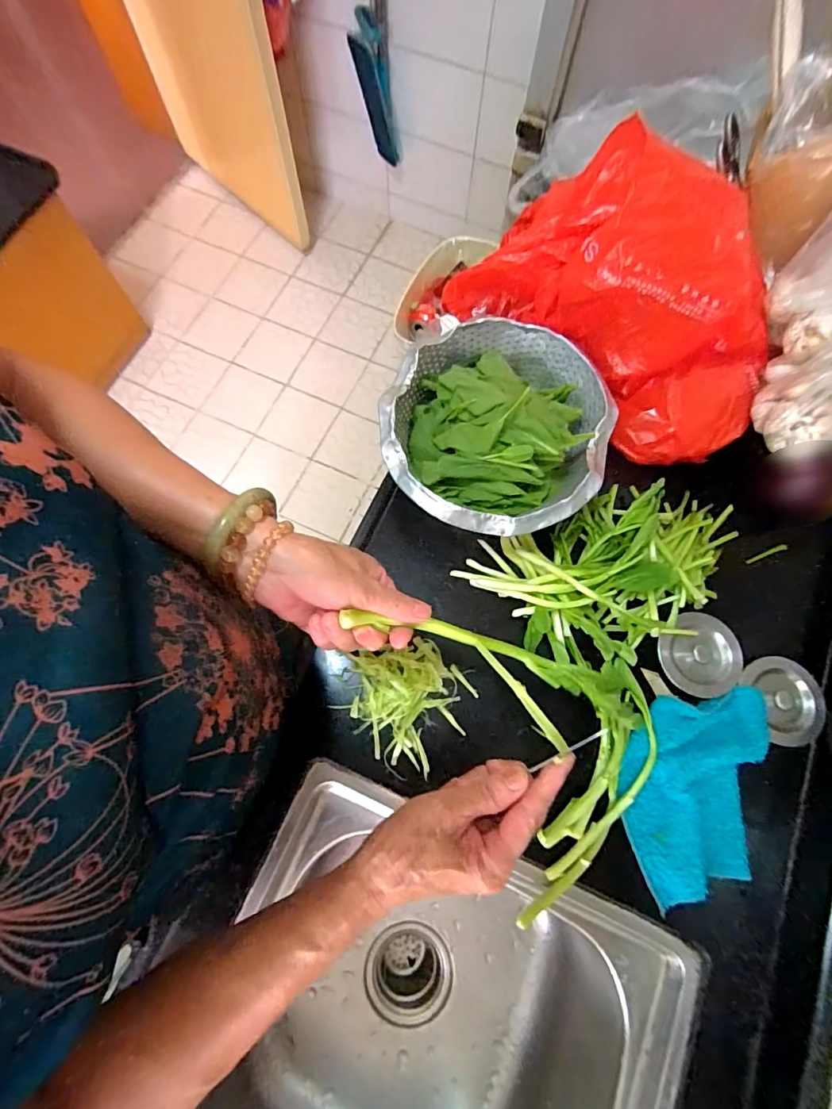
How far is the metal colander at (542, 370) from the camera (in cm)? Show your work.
Opposite edges: (378, 423), (616, 423)
Real size ≈ 25.3 cm
Size in the image = 616 - 378 = 238 px
Focal length ≈ 470 px
Depth = focal length × real size / size in the image = 470 × 25.3 / 238 = 50.0 cm
